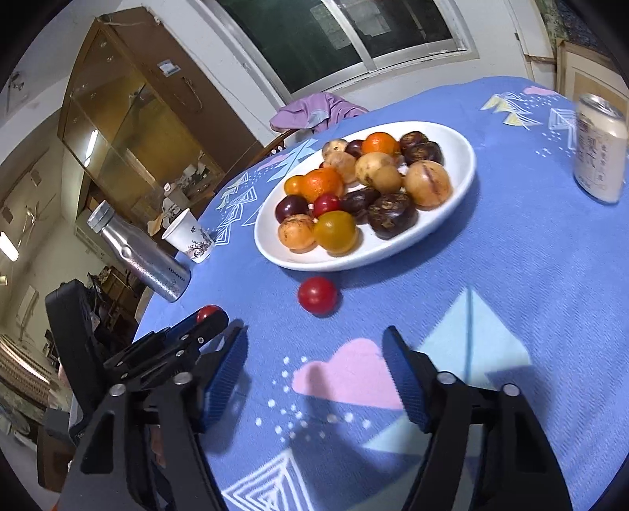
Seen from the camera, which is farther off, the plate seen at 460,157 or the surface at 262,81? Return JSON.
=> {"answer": "surface at 262,81"}
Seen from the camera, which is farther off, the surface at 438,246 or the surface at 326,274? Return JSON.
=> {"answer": "surface at 326,274"}
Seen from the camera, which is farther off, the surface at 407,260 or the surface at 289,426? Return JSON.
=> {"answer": "surface at 407,260"}
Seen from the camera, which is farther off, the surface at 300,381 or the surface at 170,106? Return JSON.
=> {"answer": "surface at 170,106"}
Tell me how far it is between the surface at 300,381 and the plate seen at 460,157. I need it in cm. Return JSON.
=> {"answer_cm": 24.7}
